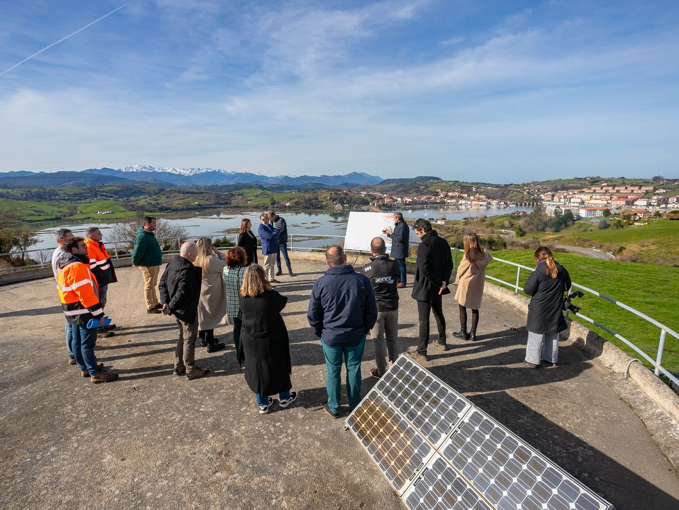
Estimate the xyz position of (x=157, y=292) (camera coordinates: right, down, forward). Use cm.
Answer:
(-478, 99, 890)

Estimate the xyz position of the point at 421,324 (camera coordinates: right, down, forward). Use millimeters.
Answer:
(1228, 1051, 5219)

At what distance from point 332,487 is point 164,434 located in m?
1.93

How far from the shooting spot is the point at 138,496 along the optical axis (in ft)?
9.41

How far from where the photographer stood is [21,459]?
10.7 feet

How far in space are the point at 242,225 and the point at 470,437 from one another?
6.09 metres

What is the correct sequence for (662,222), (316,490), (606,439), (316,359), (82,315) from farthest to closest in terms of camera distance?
(662,222)
(316,359)
(82,315)
(606,439)
(316,490)

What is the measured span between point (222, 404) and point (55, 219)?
70457mm

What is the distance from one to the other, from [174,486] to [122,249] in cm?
1495

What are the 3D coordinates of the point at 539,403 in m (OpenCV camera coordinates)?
(2.40, 1.78, 4.19)

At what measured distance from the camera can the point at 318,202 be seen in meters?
68.2

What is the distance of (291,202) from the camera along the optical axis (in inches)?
2980

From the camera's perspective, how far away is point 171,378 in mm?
4754

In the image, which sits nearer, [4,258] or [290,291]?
[290,291]

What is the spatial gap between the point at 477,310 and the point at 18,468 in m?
6.09

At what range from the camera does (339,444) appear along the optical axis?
350 cm

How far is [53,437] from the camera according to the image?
3565 millimetres

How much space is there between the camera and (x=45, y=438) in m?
3.55

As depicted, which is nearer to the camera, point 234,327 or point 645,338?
point 234,327

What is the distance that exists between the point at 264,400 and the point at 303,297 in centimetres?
435

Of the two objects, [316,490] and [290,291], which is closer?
[316,490]

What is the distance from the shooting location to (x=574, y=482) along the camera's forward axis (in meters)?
2.27

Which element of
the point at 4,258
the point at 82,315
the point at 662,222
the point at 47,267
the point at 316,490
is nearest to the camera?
the point at 316,490
